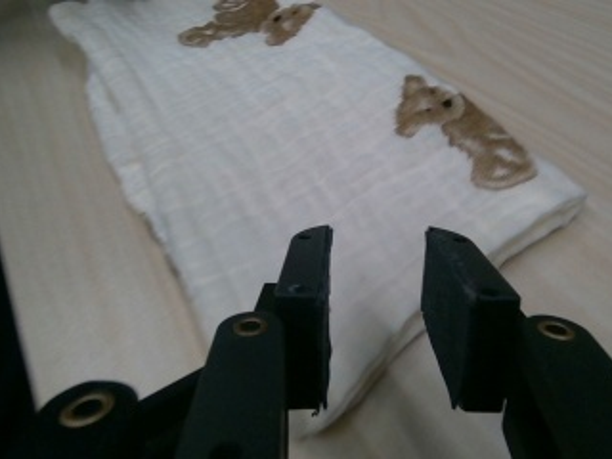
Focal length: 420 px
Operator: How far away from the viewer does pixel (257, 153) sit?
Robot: 19.7 centimeters.
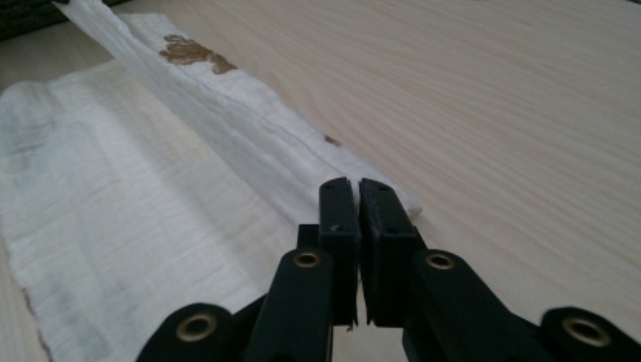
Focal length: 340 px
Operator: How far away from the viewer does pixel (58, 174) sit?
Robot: 21.6 centimeters.
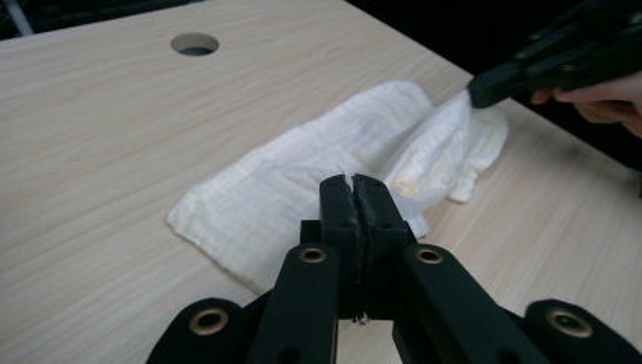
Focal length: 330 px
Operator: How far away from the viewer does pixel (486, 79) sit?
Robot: 26.3 centimeters.
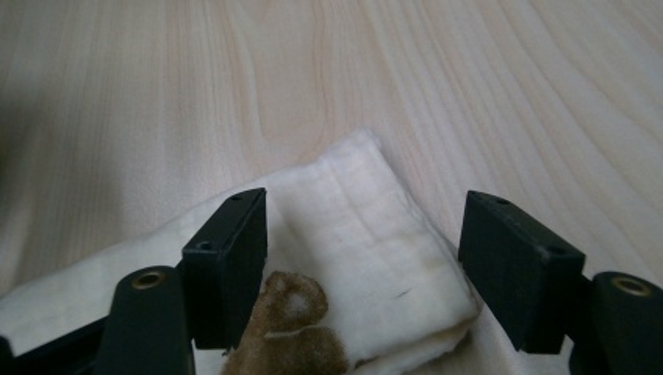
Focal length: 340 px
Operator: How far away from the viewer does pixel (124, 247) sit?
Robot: 12.6 centimeters.
